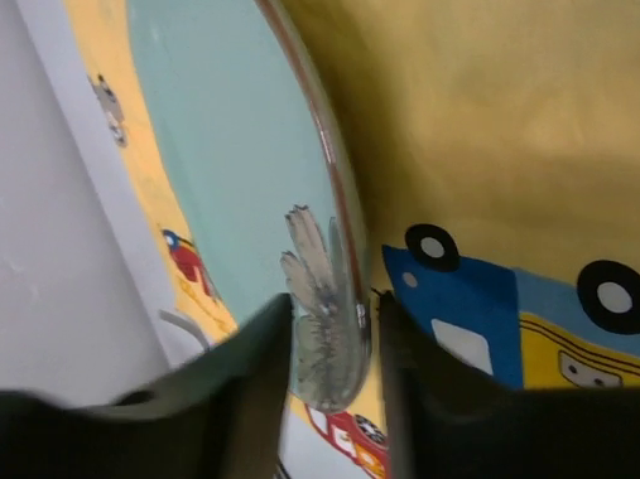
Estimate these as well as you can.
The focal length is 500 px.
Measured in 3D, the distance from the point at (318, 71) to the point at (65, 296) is 62.8 centimeters.
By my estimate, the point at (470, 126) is 12.1 centimeters from the camera.
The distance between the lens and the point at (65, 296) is 67.7 centimeters.
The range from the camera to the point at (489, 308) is 14.3 centimeters.
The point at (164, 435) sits 4.7 centimeters from the camera.
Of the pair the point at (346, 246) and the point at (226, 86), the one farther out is the point at (226, 86).
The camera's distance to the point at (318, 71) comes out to 16.1 centimeters.
